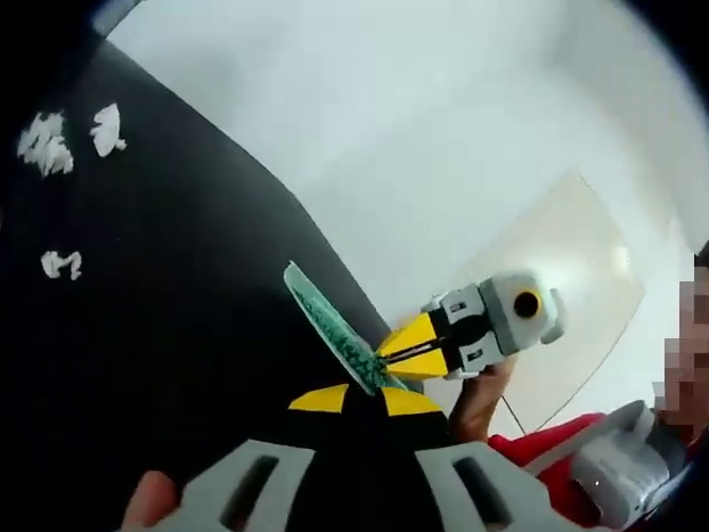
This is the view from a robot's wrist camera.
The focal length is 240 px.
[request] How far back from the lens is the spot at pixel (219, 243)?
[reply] 20.4 centimeters
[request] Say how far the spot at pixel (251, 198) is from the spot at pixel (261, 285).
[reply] 22.4 centimeters
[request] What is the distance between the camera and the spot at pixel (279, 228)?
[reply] 42.3 centimeters
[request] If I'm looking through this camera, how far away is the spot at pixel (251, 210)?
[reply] 34.5 centimeters
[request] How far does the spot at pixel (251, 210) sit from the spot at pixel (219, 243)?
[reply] 15.8 centimeters
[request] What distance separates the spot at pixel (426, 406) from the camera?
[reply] 8.2 centimeters
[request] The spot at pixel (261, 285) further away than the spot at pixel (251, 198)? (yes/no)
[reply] No
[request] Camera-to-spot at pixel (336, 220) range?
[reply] 76.7 centimeters
